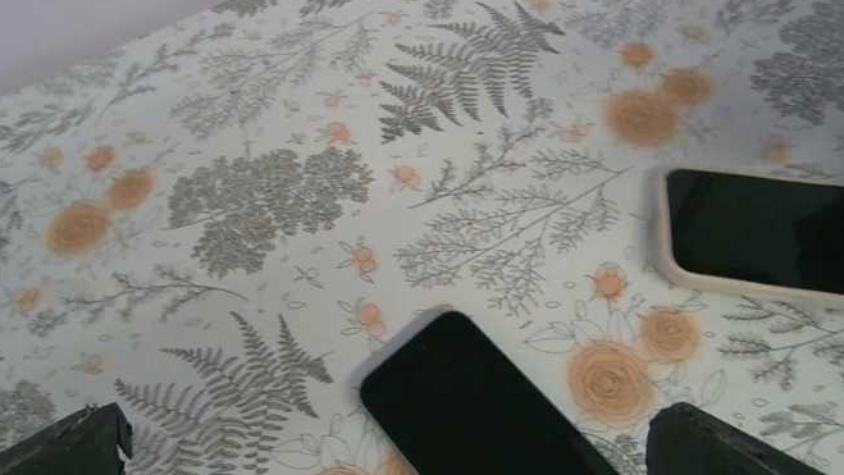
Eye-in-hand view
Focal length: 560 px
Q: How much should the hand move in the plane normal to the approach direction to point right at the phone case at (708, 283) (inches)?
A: 6.7 to the right, 2.8 down
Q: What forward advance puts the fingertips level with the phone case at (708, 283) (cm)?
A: 18.0
